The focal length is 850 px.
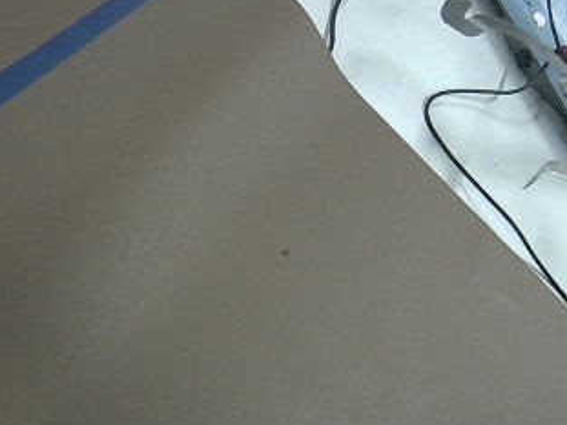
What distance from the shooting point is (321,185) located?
382 mm

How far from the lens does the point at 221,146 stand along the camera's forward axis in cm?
35.8

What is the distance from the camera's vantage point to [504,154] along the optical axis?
0.69 m

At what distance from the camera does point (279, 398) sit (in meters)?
0.31

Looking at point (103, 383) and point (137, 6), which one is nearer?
point (103, 383)

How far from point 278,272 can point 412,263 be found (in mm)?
81

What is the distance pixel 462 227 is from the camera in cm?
42.9

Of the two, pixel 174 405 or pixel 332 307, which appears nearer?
pixel 174 405

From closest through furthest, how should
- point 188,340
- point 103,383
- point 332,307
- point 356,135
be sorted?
point 103,383 → point 188,340 → point 332,307 → point 356,135

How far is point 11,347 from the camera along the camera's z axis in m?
0.26

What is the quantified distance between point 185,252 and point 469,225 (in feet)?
0.57

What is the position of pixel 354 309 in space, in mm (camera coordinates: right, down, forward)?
(30, 41, 358)

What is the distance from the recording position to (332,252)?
367 mm

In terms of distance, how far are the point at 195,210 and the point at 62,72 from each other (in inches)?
2.87

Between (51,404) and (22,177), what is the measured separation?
0.08 meters

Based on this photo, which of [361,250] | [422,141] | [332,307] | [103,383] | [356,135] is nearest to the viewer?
[103,383]

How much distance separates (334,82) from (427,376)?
0.498 feet

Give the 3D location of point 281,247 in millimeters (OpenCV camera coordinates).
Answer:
(-1, 14, 351)

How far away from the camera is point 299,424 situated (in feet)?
1.03

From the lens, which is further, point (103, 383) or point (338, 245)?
point (338, 245)

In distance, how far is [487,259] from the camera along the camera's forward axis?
429 millimetres

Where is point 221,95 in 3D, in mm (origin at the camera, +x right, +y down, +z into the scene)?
(-27, -51, 372)

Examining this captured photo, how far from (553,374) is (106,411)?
239mm
